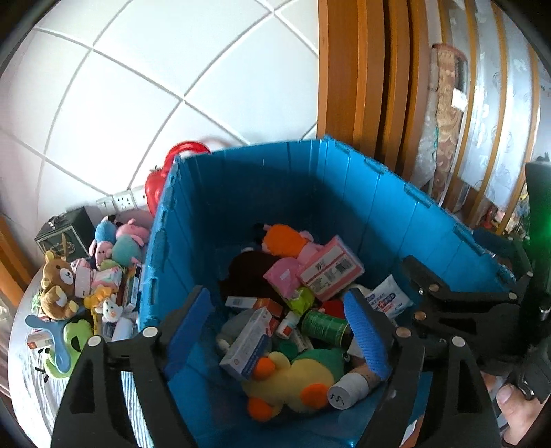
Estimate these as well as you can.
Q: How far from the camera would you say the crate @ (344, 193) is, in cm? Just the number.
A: 48.5
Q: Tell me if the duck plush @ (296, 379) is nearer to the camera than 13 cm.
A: no
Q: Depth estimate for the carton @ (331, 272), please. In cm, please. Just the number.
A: 40.8
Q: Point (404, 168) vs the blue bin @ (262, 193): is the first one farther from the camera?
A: yes
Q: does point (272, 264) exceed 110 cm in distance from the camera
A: no
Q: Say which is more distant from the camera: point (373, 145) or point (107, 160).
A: point (373, 145)
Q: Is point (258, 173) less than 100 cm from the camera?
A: yes
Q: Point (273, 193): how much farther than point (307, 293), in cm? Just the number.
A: 18.3
